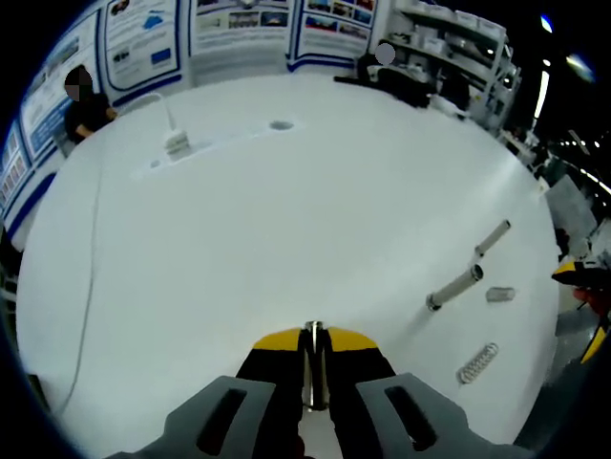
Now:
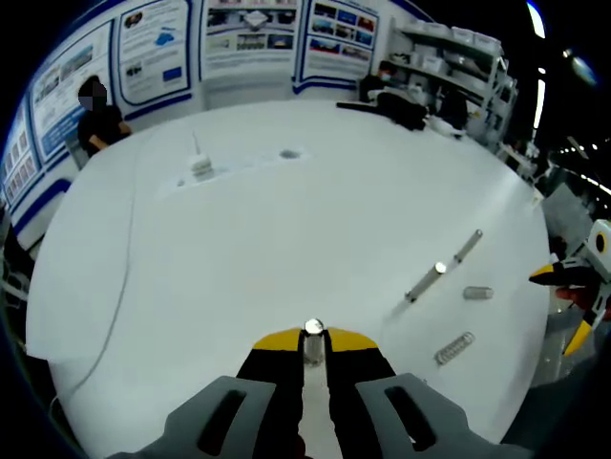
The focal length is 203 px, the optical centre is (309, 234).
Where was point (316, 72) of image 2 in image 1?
[312, 49]
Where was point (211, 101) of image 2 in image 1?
[199, 78]
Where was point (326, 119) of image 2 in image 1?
[323, 92]
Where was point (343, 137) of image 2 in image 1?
[342, 109]
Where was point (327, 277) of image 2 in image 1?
[330, 279]
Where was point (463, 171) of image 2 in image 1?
[471, 153]
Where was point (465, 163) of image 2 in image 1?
[472, 144]
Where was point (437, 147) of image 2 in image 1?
[441, 128]
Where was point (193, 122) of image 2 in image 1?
[178, 100]
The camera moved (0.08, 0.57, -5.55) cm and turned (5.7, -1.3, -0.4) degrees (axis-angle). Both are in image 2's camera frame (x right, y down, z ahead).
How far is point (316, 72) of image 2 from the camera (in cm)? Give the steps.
Match in image 1: (312, 49)
Lens distortion: too large to triangulate
Depth by eye ≈ 166.4 cm
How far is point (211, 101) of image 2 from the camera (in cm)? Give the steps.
Match in image 1: (199, 78)
Lens distortion: too large to triangulate
Depth by eye ≈ 65.8 cm
